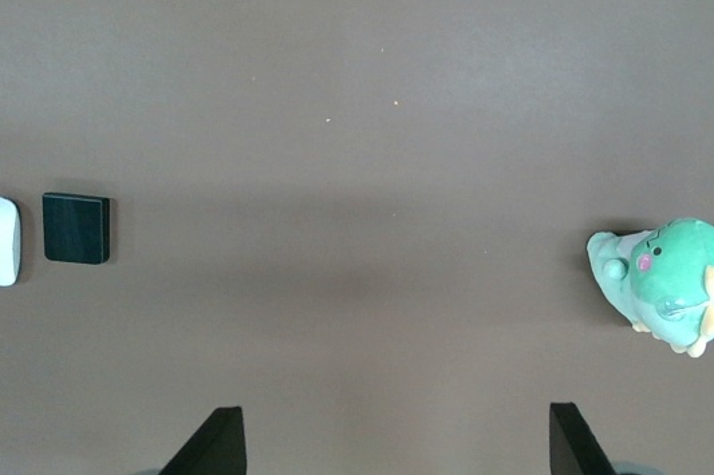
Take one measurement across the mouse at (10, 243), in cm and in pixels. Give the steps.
Actual size ≈ 10.6 cm
Endpoints: (10, 201), (10, 285)
Size in pixels = 285 - 201 = 84 px
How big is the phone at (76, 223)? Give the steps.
Actual size ≈ 8.5 cm
Endpoints: (76, 194), (76, 262)
Size in pixels = 262 - 194 = 68 px
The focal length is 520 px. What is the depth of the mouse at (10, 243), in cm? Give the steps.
Distance from the camera = focal length · actual size / size in pixels = 520 · 10.6 / 84 = 65.6 cm
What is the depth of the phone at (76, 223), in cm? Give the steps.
Distance from the camera = focal length · actual size / size in pixels = 520 · 8.5 / 68 = 65.0 cm
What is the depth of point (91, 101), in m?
0.61
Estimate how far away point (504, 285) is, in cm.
65.6
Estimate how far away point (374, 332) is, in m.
0.67
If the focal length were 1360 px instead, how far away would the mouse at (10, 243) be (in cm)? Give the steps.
Distance from the camera = focal length · actual size / size in pixels = 1360 · 10.6 / 84 = 171.6 cm
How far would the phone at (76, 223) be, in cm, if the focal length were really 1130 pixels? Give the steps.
Distance from the camera = focal length · actual size / size in pixels = 1130 · 8.5 / 68 = 141.2 cm
